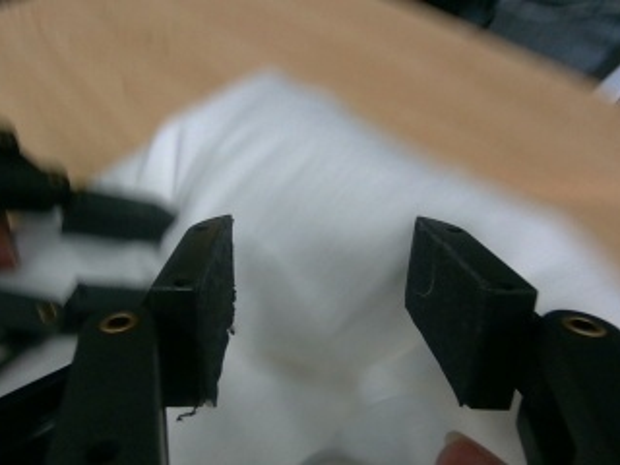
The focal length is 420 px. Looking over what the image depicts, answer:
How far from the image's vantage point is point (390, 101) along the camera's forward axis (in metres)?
0.301

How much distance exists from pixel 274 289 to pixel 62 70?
0.249m

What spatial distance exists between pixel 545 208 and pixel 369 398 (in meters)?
0.158

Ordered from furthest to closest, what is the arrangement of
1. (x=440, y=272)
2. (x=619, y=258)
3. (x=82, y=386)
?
(x=619, y=258)
(x=440, y=272)
(x=82, y=386)

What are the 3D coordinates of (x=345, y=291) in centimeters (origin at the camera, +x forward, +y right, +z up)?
(19.2, 1.6, -2.7)

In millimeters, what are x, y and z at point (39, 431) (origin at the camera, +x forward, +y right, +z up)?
(60, -41, -30)

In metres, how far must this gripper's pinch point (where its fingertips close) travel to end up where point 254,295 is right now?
0.086

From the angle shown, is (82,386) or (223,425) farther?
(223,425)

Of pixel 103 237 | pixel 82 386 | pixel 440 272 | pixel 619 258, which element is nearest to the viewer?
pixel 82 386

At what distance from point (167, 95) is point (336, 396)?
22.9 cm

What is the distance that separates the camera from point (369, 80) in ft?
1.033

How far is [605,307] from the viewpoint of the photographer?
21.7 centimetres

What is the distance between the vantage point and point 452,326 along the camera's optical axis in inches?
3.30

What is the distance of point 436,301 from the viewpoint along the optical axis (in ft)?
0.299

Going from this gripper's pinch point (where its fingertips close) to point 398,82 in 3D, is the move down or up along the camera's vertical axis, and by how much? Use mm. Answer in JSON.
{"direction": "up", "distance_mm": 117}

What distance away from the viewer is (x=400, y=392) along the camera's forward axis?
0.590 ft

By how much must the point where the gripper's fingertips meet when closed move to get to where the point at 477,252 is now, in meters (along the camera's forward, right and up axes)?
(-0.027, 0.032, 0.002)

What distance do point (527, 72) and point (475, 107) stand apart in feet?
0.225

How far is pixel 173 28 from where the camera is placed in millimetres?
343

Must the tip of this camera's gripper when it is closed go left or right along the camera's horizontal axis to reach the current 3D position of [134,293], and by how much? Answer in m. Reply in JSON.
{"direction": "left", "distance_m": 0.054}

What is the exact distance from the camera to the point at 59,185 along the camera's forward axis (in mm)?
147

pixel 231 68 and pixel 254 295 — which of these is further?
pixel 231 68

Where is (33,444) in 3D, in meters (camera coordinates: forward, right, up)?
(0.059, -0.041, -0.032)

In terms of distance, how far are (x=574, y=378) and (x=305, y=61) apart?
1.013 ft

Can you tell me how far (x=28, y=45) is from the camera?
0.317 meters

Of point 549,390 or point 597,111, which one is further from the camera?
point 597,111

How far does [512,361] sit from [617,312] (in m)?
0.181
